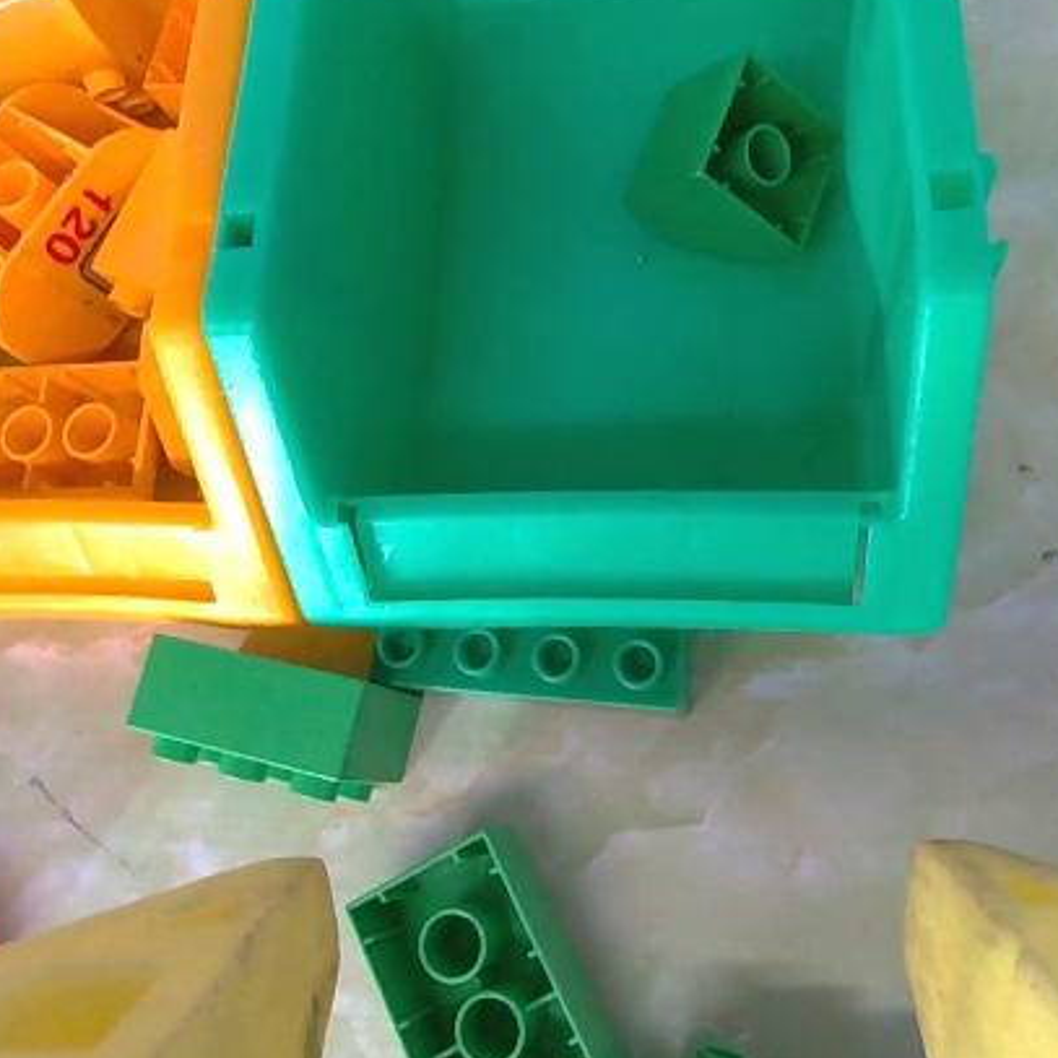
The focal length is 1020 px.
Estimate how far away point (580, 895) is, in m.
0.20
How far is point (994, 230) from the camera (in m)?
0.23
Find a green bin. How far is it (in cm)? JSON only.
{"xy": [617, 547], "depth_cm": 17.9}
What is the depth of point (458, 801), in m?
0.21
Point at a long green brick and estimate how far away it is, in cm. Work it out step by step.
Position in the image: (482, 1004)
Edge pixels: (407, 1049), (582, 970)
Apparent size = √((582 − 407)² + (1049 − 970)²) = 192 px
Real size ≈ 3.4 cm
Distance from the camera = focal length × real size ÷ apparent size = 1020 × 3.4 ÷ 192 = 18.1 cm
